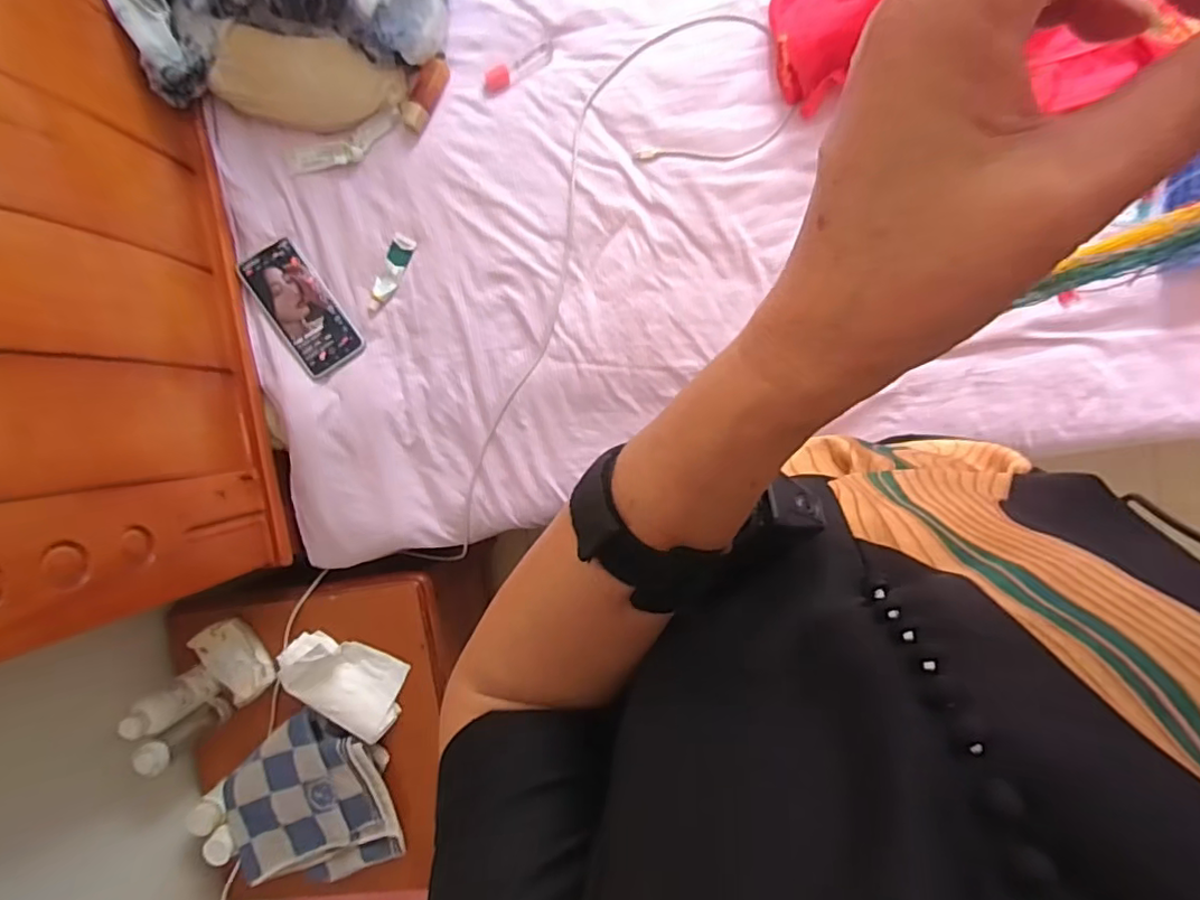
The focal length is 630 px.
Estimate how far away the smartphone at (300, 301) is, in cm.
75.7
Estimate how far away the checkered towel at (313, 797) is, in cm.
80.8
